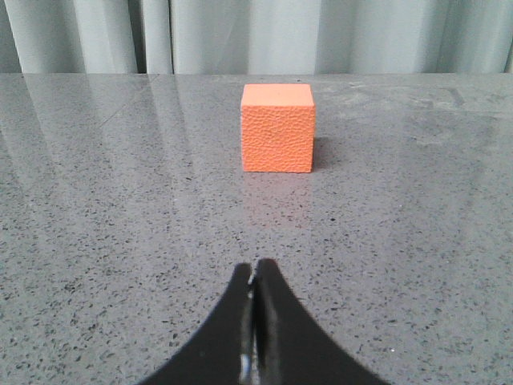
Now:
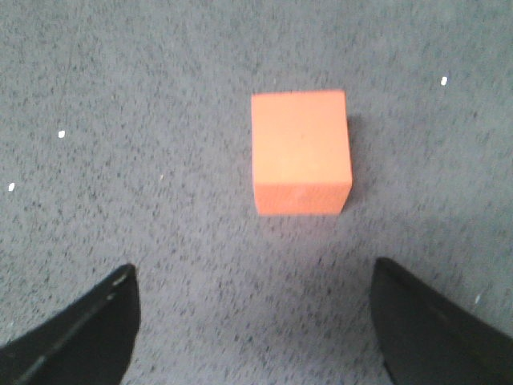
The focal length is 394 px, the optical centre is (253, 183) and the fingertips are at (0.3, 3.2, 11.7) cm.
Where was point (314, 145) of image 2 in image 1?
[287, 96]
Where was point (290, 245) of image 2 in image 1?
[268, 184]
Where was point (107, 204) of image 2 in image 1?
[117, 164]
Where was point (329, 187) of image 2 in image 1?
[298, 110]
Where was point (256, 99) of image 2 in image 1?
[248, 85]
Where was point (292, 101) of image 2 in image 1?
[272, 86]
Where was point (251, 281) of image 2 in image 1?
[231, 199]
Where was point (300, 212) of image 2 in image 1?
[278, 170]
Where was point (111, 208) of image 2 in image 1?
[119, 166]
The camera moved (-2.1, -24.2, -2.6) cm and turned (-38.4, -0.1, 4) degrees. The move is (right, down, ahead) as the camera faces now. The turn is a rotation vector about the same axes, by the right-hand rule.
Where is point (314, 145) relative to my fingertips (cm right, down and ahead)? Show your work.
Match in image 1: (287, 96)
Lens distortion: small
Without the rotation = (287, 96) rotated by (38.4, 0.1, -4) degrees = (284, -305)
Parallax in y = -305 - 145 = -450 px
Pixels from centre = -305 - 183 = -488 px
Depth = (focal length * move down - pixels from centre * move ahead) / parallax = (394 * (-24.2) - (-488) * (-2.6)) / (-450) = (-9534.8 - 1268.8) / (-450) = -10803.6 / (-450) = 24.0 cm
Right of the camera = (x - centre x) * depth / focal length = (314 - 253) * 24.0 / 394 = 3.7 cm
Down from the camera = (y - centre y) * depth / focal length = (145 - 183) * 24.0 / 394 = -2.3 cm
Offset = (right, down, depth) - fingertips = (3.7, -2.3, 24.0) - (0.3, 3.2, 11.7) = (3.4, -5.5, 12.3) cm
Would closing now pinch that exact spot? no
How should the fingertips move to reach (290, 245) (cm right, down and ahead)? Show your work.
Match in image 1: (268, 184)
Lens distortion: small
Without the rotation = (268, 184) rotated by (38.4, 0.1, -4) degrees = (262, -129)
Parallax in y = -129 - 245 = -374 px
Pixels from centre = -129 - 183 = -312 px
Depth = (focal length * move down - pixels from centre * move ahead) / parallax = (394 * (-24.2) - (-312) * (-2.6)) / (-374) = (-9534.8 - 811.2) / (-374) = -10346 / (-374) = 27.7 cm
Right of the camera = (x - centre x) * depth / focal length = (290 - 253) * 27.7 / 394 = 2.6 cm
Down from the camera = (y - centre y) * depth / focal length = (245 - 183) * 27.7 / 394 = 4.4 cm
Offset = (right, down, depth) - fingertips = (2.6, 4.4, 27.7) - (0.3, 3.2, 11.7) = (2.3, 1.2, 16.0) cm
Would closing now pinch that exact spot? no
